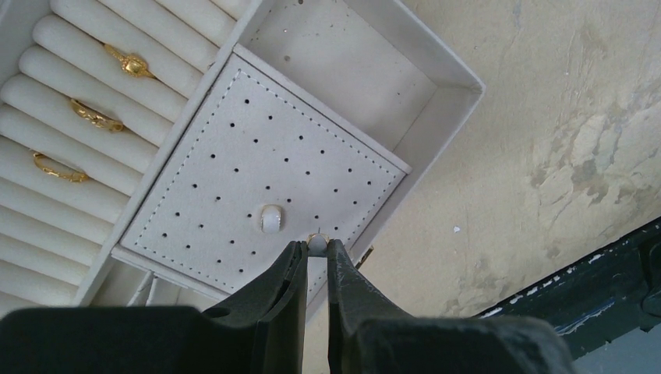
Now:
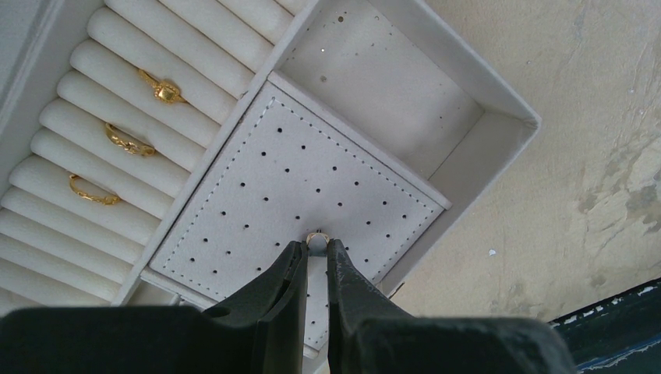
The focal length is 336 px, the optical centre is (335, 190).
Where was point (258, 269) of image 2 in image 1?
[232, 244]
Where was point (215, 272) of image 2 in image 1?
[188, 247]
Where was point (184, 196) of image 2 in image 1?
[154, 169]
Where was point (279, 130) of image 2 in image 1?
[246, 101]
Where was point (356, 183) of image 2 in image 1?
[322, 151]
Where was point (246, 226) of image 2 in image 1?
[218, 198]
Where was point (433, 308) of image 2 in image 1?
[405, 287]
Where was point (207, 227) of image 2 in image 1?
[179, 200]
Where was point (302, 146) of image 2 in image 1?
[269, 117]
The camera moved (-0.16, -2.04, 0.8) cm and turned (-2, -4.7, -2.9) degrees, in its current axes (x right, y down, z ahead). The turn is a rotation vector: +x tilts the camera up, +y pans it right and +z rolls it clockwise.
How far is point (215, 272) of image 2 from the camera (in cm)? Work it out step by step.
In image 1: (188, 247)
Lens distortion: small
Without the rotation = (188, 247) rotated by (2, 4.7, 2.9) degrees = (218, 227)
Disparity in y = 227 - 272 = -45 px
Pixels from centre = 227 - 190 = 37 px
Depth = (focal length · move down - pixels from centre · move ahead) / disparity = (336 · (-2.04) - 37 · 0.8) / (-45) = (-685.44 - 29.6) / (-45) = -715.04 / (-45) = 15.9 cm
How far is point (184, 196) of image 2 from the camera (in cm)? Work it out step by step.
In image 1: (154, 169)
Lens distortion: small
Without the rotation = (154, 169) rotated by (2, 4.7, 2.9) degrees = (189, 150)
Disparity in y = 150 - 196 = -46 px
Pixels from centre = 150 - 190 = -40 px
Depth = (focal length · move down - pixels from centre · move ahead) / disparity = (336 · (-2.04) - (-40) · 0.8) / (-46) = (-685.44 - (-32)) / (-46) = -653.44 / (-46) = 14.2 cm
